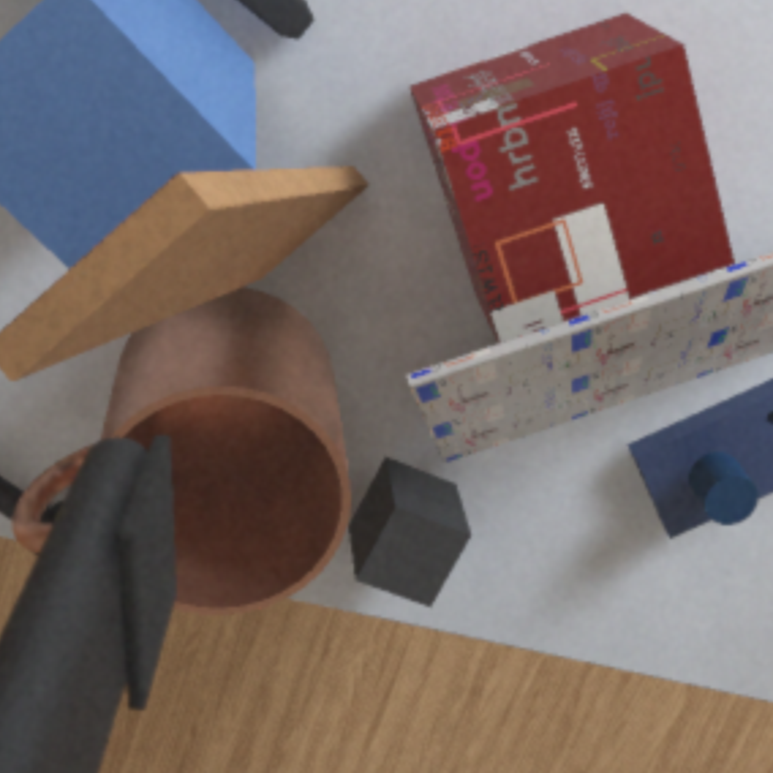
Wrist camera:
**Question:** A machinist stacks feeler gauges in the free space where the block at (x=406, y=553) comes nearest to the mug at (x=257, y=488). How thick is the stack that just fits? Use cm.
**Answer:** 2.9

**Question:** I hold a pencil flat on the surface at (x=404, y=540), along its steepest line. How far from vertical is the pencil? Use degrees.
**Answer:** 90

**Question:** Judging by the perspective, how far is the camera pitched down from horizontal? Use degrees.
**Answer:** 64

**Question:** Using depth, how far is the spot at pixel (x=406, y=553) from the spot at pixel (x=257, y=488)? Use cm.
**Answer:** 6.5

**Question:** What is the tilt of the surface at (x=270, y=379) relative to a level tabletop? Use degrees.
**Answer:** 89

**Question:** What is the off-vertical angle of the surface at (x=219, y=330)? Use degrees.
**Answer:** 0

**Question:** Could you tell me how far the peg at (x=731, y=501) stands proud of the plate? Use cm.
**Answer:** 2.1

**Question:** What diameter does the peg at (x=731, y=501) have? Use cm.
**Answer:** 2.2

